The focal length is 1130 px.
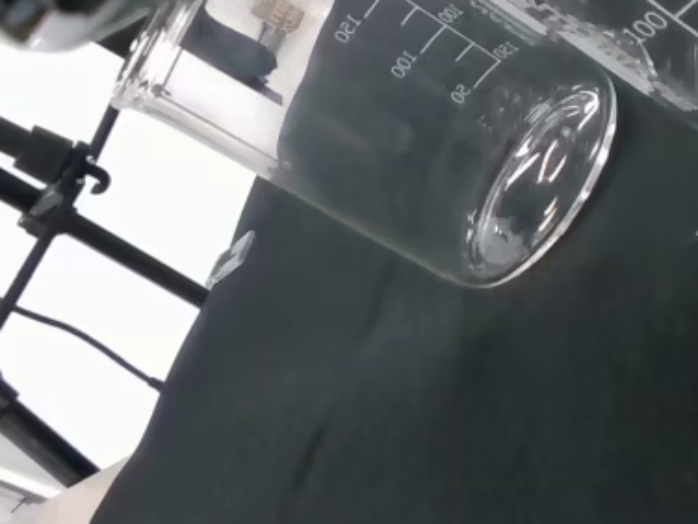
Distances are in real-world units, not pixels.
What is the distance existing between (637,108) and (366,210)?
0.067 meters

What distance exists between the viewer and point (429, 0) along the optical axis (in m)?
0.271

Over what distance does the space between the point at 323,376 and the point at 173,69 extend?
134 mm

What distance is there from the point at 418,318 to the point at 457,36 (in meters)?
0.074

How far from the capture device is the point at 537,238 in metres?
0.253

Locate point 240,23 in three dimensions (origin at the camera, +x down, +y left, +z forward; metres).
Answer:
(-0.050, 0.023, 0.240)

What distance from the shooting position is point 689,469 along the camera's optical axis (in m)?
0.168

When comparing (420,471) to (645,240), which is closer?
(645,240)

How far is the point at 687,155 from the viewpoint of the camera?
0.699 feet

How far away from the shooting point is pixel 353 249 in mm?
378

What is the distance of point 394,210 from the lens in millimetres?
271

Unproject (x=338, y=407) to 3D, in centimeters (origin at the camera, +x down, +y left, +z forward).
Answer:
(4.1, 0.3, 31.8)

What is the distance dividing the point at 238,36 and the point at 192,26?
0.012 m

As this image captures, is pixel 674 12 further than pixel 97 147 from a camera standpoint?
No

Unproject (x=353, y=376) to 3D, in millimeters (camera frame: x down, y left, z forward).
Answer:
(32, -1, 320)

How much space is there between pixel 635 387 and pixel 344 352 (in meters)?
0.155

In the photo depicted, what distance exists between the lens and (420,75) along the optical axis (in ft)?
0.939

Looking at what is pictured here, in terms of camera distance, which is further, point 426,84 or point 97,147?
point 97,147

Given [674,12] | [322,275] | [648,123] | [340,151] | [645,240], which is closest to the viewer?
[674,12]

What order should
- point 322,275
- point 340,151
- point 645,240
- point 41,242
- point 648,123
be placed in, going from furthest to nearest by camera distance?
point 41,242
point 322,275
point 340,151
point 648,123
point 645,240

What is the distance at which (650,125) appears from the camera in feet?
0.765

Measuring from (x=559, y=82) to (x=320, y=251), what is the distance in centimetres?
16.0

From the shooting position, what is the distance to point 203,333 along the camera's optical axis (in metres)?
0.520
